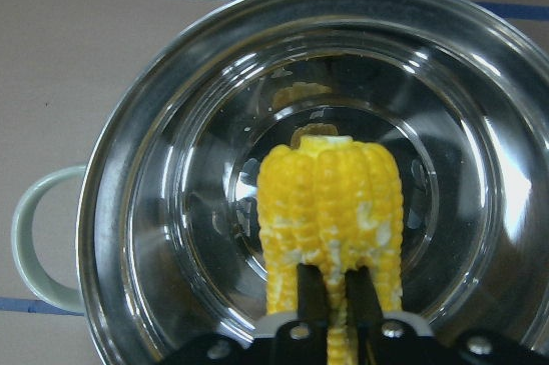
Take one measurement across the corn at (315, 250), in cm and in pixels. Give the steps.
Actual span ≈ 4.4 cm
Endpoints: (263, 250), (400, 250)
Span in the image = 400 - 263 = 137 px
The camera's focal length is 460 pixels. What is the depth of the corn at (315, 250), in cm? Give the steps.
Distance = focal length * actual span / span in the image = 460 * 4.4 / 137 = 14.8 cm
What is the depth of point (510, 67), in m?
0.199
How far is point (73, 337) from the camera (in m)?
0.344
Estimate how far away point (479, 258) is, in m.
0.265
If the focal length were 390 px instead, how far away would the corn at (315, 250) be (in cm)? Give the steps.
Distance = focal length * actual span / span in the image = 390 * 4.4 / 137 = 12.5 cm
